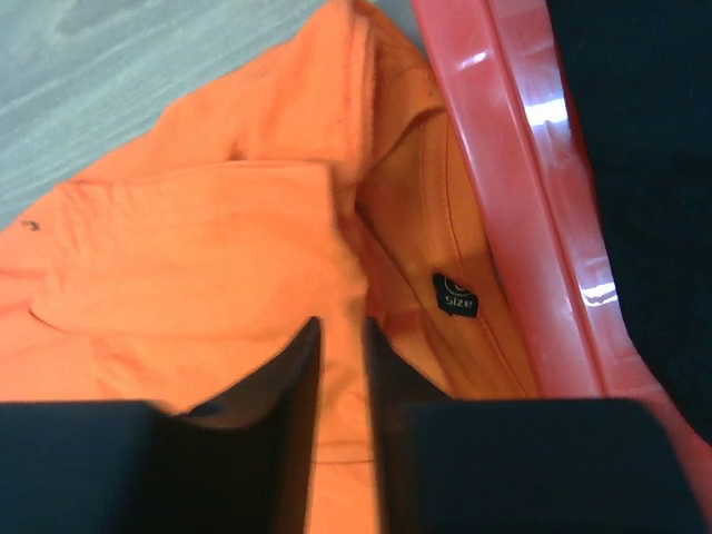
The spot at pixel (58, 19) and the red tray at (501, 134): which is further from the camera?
Of the spot at pixel (58, 19) and the red tray at (501, 134), the more distant from the viewpoint is the spot at pixel (58, 19).
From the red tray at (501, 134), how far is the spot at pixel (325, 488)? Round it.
The straight-line distance between the red tray at (501, 134) and the spot at pixel (325, 488) is 19 centimeters.
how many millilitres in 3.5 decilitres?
350 mL
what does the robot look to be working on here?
Handling an orange garment
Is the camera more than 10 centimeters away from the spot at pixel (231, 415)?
no
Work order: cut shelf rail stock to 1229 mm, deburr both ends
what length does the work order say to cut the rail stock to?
1229 mm
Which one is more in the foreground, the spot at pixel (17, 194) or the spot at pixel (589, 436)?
Of the spot at pixel (17, 194) and the spot at pixel (589, 436), nearest the camera position is the spot at pixel (589, 436).
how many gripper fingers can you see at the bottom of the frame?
Two
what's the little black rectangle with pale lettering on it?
It's a size label.
